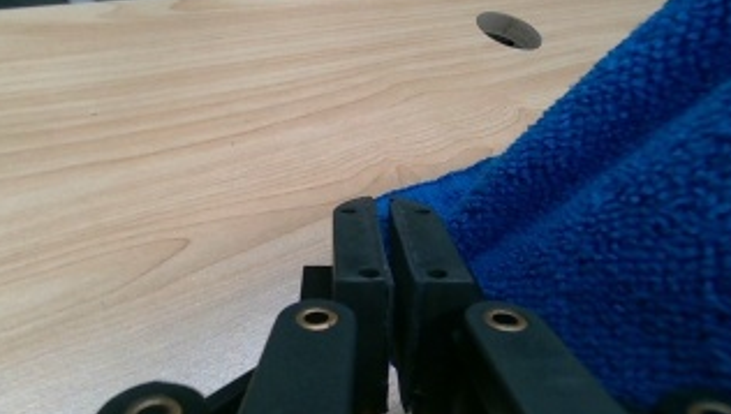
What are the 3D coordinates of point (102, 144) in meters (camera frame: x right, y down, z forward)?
(-0.112, -0.027, 0.206)

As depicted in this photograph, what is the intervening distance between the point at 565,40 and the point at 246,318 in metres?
0.325

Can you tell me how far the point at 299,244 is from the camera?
19.8cm

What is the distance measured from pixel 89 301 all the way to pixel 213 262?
0.143 ft

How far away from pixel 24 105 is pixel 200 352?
0.464 feet

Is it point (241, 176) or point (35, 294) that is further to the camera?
point (241, 176)

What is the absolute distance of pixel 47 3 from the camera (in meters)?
1.296

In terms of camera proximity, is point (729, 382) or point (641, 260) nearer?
point (729, 382)

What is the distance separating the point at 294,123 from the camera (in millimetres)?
245

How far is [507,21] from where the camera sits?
0.382 metres

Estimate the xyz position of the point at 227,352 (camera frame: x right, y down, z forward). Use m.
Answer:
(-0.045, 0.048, 0.161)

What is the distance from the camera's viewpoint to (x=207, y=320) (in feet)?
0.548

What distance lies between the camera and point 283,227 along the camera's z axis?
0.201 m

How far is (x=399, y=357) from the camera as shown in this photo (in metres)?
0.090

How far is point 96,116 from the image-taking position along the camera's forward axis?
215mm

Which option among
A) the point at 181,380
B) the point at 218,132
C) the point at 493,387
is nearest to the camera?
the point at 493,387

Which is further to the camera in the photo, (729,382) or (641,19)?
(641,19)

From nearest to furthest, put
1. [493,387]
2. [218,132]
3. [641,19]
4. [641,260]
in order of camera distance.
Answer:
[493,387] → [641,260] → [218,132] → [641,19]

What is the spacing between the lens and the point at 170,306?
0.547 ft

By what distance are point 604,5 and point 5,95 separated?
0.452 meters

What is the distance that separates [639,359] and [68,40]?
274 mm

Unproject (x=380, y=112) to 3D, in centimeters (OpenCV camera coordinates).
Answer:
(0.7, -5.0, 26.8)

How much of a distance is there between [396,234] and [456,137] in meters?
0.183
